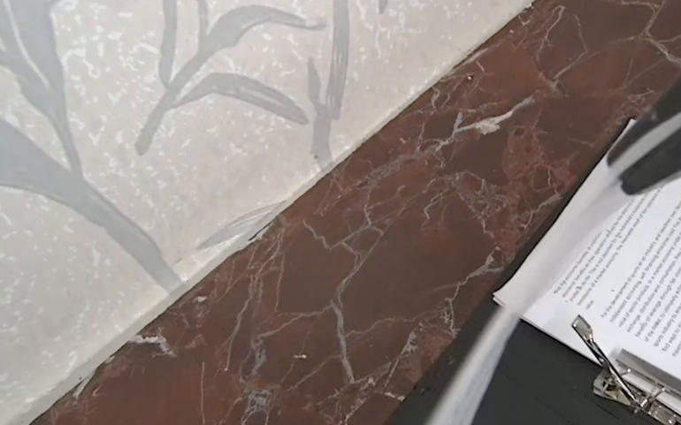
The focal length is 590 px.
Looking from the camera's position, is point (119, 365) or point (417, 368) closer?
point (417, 368)

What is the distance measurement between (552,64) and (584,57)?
0.106ft

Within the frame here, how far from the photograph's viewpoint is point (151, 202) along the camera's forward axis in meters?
0.600

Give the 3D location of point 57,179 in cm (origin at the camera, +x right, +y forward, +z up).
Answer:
(-24.5, 54.9, 2.7)

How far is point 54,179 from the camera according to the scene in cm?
54.8

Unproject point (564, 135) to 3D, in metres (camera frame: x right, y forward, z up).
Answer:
(0.212, 0.542, 0.067)

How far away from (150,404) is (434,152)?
344 mm

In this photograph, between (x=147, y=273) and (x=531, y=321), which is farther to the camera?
(x=147, y=273)

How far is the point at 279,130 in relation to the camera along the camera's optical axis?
633mm

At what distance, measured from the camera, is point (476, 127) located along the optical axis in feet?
1.947

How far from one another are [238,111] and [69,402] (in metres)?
0.304

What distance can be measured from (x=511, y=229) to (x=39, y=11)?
41.1 cm

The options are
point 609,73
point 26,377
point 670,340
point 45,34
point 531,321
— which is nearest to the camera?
point 670,340

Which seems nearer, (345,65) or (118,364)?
(118,364)

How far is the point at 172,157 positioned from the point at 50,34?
5.68 inches

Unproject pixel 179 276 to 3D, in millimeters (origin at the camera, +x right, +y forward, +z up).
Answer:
(-166, 648, -63)

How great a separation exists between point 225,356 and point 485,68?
0.388 m

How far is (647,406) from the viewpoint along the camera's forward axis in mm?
364

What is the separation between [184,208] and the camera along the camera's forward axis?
2.033ft

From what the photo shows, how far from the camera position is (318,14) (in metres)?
0.601

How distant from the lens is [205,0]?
543 millimetres

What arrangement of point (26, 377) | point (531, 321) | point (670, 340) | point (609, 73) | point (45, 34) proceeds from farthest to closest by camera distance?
1. point (26, 377)
2. point (609, 73)
3. point (45, 34)
4. point (531, 321)
5. point (670, 340)

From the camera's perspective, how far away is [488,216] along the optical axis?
1.706ft
